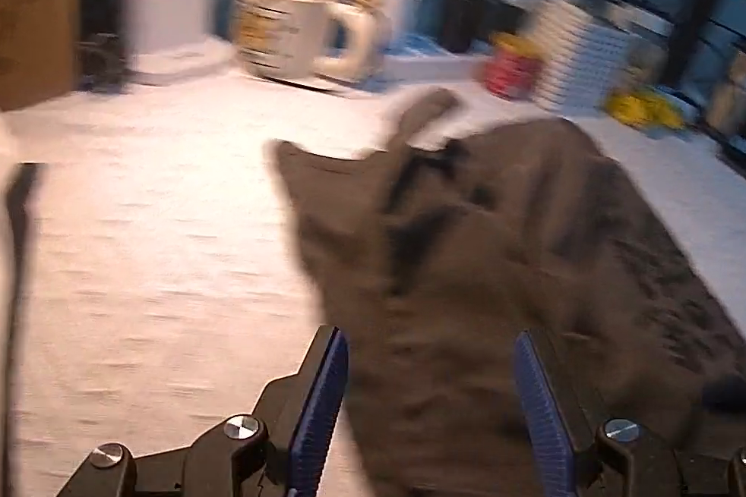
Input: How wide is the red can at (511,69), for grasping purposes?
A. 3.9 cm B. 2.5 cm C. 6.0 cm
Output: C
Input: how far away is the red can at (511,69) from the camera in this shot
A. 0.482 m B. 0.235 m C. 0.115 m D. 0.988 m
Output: A
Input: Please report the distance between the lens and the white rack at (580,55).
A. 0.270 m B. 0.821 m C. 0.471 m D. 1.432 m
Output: C
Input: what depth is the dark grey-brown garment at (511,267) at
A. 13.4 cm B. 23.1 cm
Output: B
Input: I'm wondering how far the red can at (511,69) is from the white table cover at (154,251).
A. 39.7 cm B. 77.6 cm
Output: A
